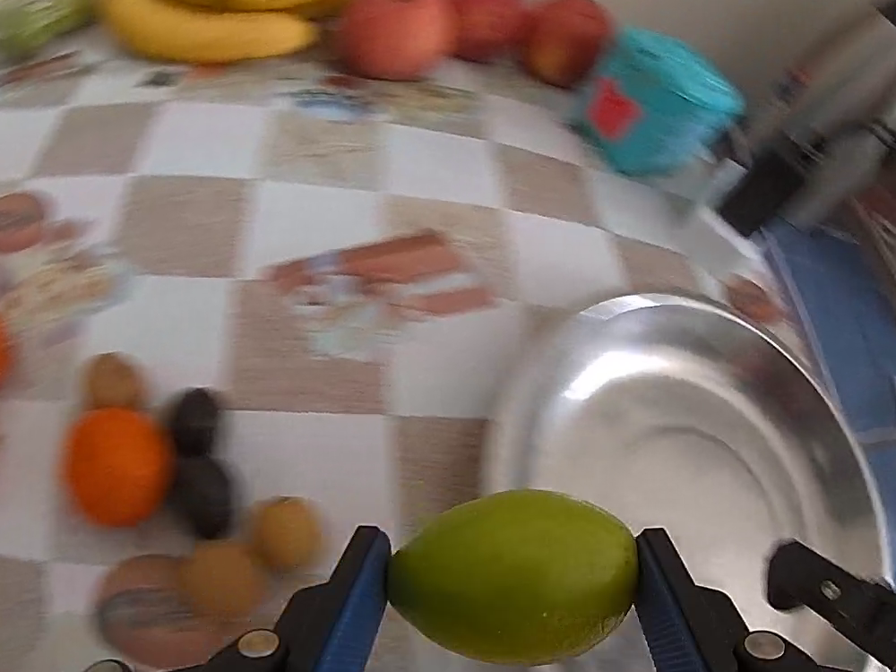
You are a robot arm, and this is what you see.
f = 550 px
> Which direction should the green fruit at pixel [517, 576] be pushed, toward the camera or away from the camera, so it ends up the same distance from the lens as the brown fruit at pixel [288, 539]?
Away from the camera.
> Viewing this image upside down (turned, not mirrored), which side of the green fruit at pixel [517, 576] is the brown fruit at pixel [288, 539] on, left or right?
Right.
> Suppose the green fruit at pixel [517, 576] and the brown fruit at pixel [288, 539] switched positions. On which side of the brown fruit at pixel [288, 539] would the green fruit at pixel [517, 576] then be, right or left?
Left.
